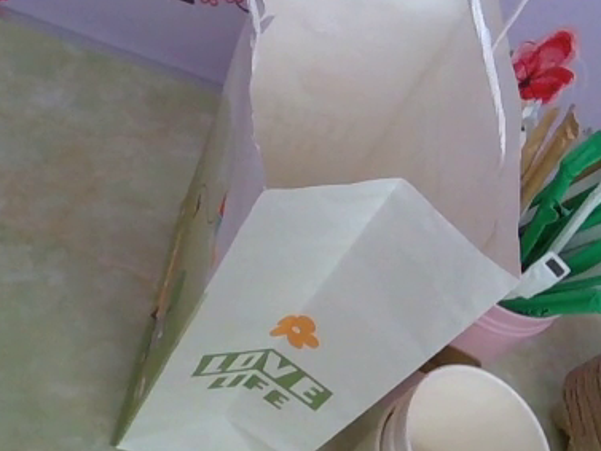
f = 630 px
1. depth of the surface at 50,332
around 41.4 cm
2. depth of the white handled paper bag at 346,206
around 21.8 cm
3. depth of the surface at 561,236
around 37.9 cm
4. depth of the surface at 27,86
around 53.1 cm
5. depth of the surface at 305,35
around 37.5 cm
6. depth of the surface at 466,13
around 34.9 cm
